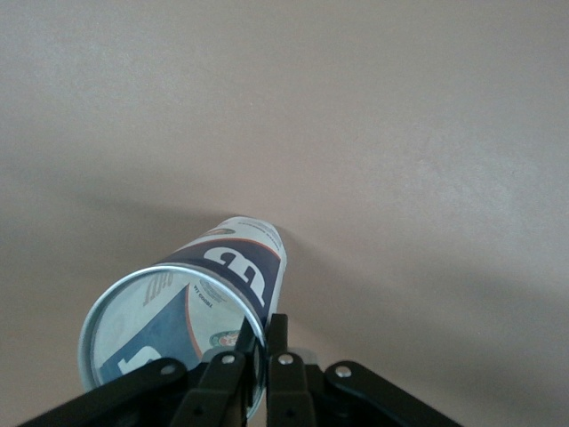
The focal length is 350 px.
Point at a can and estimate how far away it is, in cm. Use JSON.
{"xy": [182, 307], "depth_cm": 19.8}
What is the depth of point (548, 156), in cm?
32.7
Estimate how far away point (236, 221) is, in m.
0.291
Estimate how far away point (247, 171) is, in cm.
33.0
